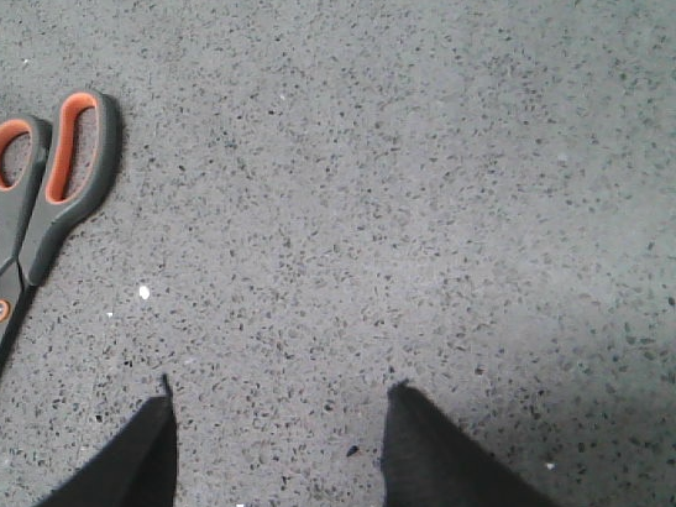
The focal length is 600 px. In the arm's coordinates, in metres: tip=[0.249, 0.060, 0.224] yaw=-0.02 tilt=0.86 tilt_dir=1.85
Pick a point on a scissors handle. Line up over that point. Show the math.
Scissors handle: pixel (59, 210)
Where the gripper would land: (391, 489)
Offset right in the picture ≈ -0.139 m
Offset up in the picture ≈ 0.131 m
Picture right, in the arm's axes = (cos(yaw), sin(yaw)) = (cos(-0.02), sin(-0.02)) = (1.000, -0.020)
Picture up, in the arm's axes = (-sin(yaw), cos(yaw)) = (0.020, 1.000)
Move = offset right × picture right + offset up × picture up = -0.139 × (1.000, -0.020) + 0.131 × (0.020, 1.000) = (-0.136, 0.134) m
New position = tip + move = (0.249, 0.060) + (-0.136, 0.134) = (0.113, 0.194) m
Length of the move = √((-0.136)² + 0.134²) = 0.191 m
Lined up before the move (within 0.02 m)? 0.191 ≥ 0.02, so no
